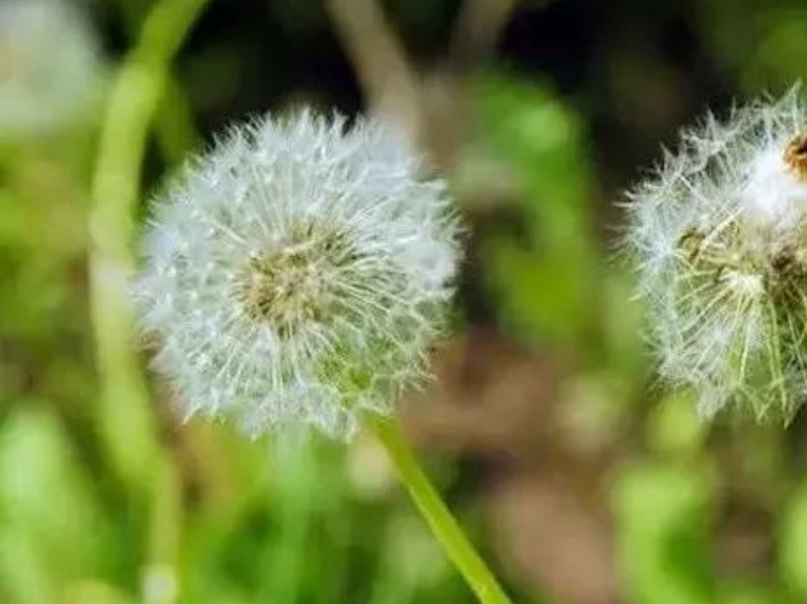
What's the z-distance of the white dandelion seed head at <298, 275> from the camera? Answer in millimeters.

435 millimeters

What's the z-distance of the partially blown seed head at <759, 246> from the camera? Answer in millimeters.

413 millimeters

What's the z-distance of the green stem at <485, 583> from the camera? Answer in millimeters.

421 millimeters

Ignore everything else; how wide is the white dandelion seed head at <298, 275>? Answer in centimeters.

4 centimeters

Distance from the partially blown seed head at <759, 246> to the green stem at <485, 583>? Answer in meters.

0.05 meters

